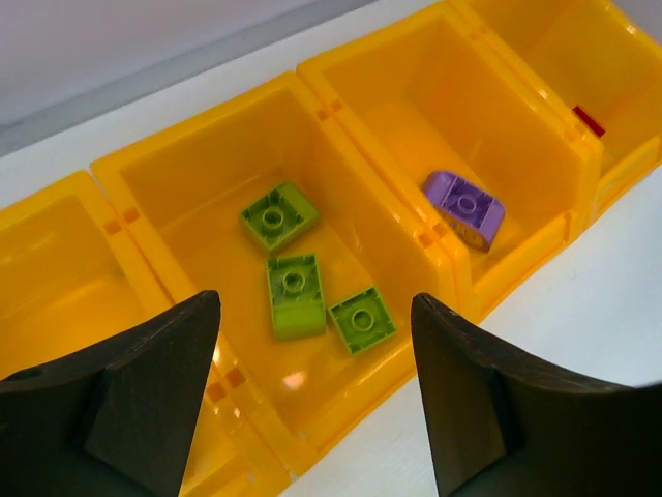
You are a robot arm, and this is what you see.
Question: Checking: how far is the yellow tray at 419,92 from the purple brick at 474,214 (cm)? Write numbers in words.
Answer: eleven centimetres

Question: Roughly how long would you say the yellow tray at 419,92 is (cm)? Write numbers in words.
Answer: eighteen centimetres

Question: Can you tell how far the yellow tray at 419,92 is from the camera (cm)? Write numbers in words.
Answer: thirty-one centimetres

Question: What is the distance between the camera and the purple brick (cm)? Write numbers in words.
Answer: twenty-eight centimetres

